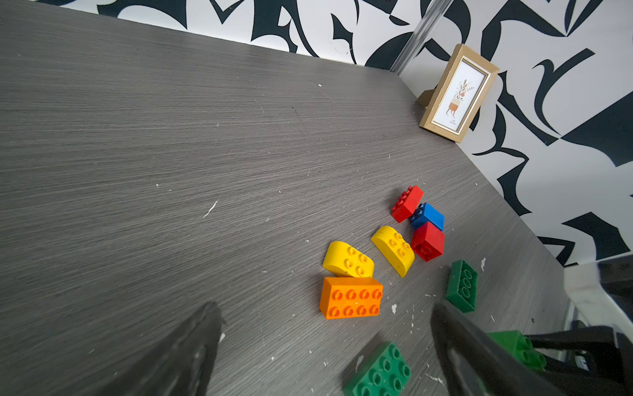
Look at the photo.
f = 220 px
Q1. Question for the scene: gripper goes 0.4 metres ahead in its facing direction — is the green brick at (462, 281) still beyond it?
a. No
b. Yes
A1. a.

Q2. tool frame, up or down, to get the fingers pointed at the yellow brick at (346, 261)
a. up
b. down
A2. b.

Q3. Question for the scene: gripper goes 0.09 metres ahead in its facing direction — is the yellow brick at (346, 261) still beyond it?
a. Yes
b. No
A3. a.

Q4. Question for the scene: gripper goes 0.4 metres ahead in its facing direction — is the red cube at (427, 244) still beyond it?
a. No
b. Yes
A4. a.

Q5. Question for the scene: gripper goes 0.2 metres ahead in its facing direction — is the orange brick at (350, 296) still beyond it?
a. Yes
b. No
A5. b.

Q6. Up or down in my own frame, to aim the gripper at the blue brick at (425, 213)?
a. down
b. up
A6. a.

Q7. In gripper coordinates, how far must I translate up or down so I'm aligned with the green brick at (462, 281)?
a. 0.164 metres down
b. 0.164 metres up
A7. a.

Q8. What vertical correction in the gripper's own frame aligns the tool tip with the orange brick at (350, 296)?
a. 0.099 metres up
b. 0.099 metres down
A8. b.

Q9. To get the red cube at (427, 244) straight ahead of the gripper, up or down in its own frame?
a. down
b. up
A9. a.

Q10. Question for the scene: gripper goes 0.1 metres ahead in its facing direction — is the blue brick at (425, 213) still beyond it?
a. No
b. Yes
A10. b.

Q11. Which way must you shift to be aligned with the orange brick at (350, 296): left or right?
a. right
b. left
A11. a.

